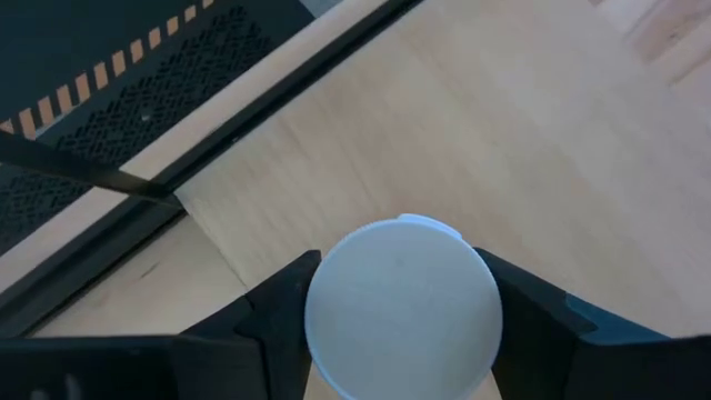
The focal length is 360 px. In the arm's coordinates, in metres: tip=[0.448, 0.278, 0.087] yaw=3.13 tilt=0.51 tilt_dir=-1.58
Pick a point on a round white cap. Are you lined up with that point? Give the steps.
Round white cap: pixel (402, 308)
Going straight down, the gripper lands at: (392, 266)
Error right in the picture ≈ 0.000 m
Error up in the picture ≈ -0.009 m
Picture right, in the arm's axes = (cos(yaw), sin(yaw)) = (cos(3.13), sin(3.13)) = (-1.000, 0.012)
Picture up, in the arm's axes = (-sin(yaw), cos(yaw)) = (-0.012, -1.000)
Move = error right × picture right + error up × picture up = 0.000 × (-1.000, 0.012) + (-0.009) × (-0.012, -1.000) = (0.000, 0.009) m
New position = tip + move = (0.448, 0.278) + (0.000, 0.009) = (0.448, 0.287) m
Length of the move = √(0.000² + 0.009²) = 0.009 m
Lined up (within 0.02 m)? 0.009 < 0.02, so yes
